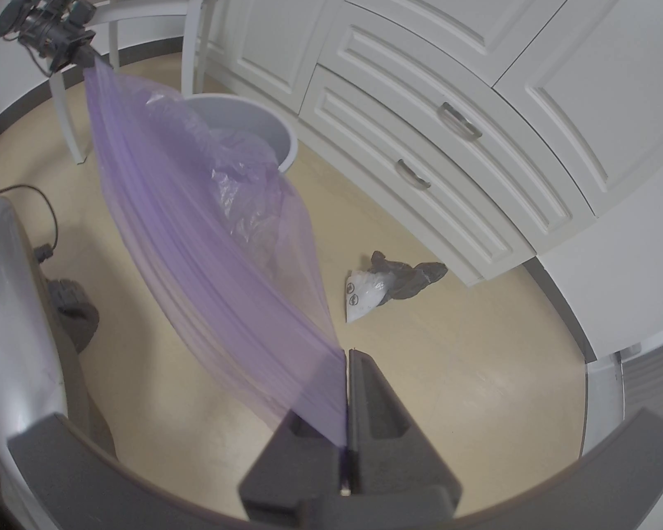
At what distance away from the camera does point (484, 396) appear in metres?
0.50

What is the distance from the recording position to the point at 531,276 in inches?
38.54

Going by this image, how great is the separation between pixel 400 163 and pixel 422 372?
0.53 m

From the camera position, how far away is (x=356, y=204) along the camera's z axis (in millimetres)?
621

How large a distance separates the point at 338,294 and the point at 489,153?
18.44 inches

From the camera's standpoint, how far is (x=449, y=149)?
411mm

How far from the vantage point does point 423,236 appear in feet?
2.07

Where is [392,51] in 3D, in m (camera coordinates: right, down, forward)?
(0.132, -0.474, 0.325)

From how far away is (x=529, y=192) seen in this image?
0.35 m

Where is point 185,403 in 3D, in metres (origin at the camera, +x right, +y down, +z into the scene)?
(-0.240, 0.231, 0.279)

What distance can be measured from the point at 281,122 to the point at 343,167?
0.38 m

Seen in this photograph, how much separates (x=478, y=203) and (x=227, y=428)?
27.95 inches

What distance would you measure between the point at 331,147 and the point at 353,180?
0.422 feet

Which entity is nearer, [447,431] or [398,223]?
[447,431]

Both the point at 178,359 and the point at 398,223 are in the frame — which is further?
the point at 398,223

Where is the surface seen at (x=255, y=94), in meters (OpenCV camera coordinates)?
(-0.289, -0.614, 0.616)

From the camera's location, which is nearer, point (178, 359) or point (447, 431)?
point (178, 359)

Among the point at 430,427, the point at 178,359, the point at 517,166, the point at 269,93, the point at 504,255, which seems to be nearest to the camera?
the point at 178,359

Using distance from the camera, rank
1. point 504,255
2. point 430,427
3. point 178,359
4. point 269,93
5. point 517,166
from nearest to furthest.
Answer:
point 178,359 → point 517,166 → point 430,427 → point 504,255 → point 269,93

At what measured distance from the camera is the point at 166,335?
309 mm

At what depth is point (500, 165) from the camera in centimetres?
36.2

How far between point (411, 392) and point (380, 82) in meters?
0.73

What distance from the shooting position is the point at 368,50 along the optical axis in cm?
34.8
